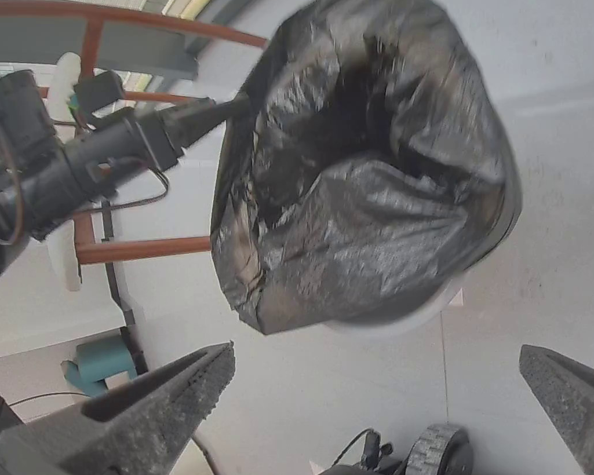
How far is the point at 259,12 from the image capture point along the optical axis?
0.66 m

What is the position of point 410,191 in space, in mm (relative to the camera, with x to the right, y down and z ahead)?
(70, -28, 177)

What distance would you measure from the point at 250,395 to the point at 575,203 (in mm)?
1048

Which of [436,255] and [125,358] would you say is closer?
[436,255]

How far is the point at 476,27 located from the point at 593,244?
327 millimetres

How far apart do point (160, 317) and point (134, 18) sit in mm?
1611

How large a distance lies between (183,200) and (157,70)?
0.47 m

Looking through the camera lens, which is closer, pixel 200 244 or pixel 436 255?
pixel 436 255

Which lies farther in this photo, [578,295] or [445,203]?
[578,295]

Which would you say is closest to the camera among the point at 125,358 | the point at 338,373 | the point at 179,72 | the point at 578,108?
the point at 578,108

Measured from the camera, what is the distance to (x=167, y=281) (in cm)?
147.7

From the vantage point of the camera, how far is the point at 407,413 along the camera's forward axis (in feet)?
1.64

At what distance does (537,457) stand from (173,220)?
1.35 metres

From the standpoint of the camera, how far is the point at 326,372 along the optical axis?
659mm

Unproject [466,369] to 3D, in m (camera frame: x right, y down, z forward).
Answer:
(0.248, 0.212, 0.398)

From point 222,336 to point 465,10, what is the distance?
3.644 feet

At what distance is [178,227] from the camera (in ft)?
4.01

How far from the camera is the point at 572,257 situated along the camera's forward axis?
261 millimetres

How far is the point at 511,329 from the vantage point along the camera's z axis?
33.6cm

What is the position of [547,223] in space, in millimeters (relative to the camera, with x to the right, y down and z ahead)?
(297, -10, 280)

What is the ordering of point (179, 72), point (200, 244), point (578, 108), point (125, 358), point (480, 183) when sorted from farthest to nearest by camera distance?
point (125, 358)
point (179, 72)
point (200, 244)
point (578, 108)
point (480, 183)

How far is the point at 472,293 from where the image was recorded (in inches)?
14.76

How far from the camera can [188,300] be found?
1.27m
